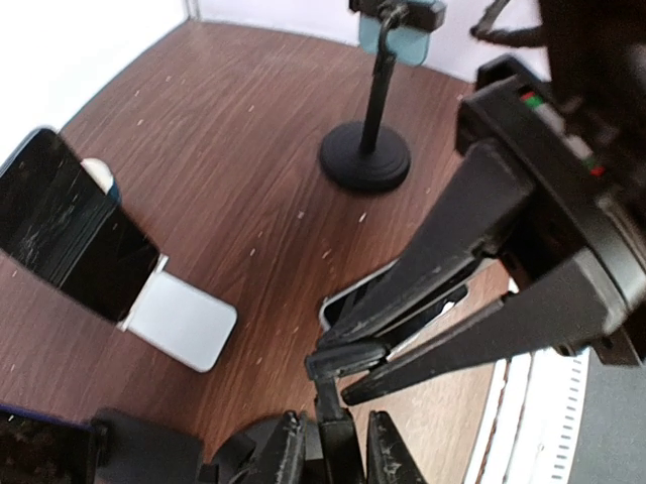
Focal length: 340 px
<question>would 0.15 m of forward travel leave the gripper short of the black stand near (364, 156)
Answer yes or no.</question>
<answer>Yes.</answer>
<question>Looking at this frame, should the TCP go left to align with the white stand near (187, 323)? Answer yes or no.</question>
<answer>Yes.</answer>
<question>Does the ray from the fingers go within 0.02 m of the black stand near (364, 156)? Answer yes or no.</question>
<answer>No.</answer>
<question>Tell me whether the jaws would still fall short of the white stand near (187, 323) once pushed 0.4 m along their axis. Answer yes or no.</question>
<answer>No.</answer>
